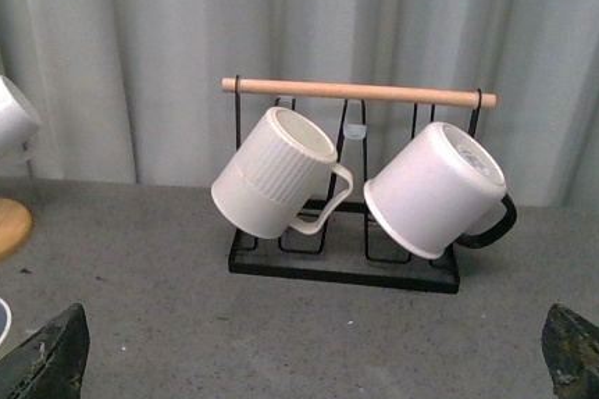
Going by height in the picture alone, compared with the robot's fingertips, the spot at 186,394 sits lower.
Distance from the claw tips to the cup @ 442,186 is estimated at 0.371 m.
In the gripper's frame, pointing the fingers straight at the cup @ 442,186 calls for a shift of 0.138 m to the right and 0.147 m down.
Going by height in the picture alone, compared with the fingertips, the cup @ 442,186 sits higher.
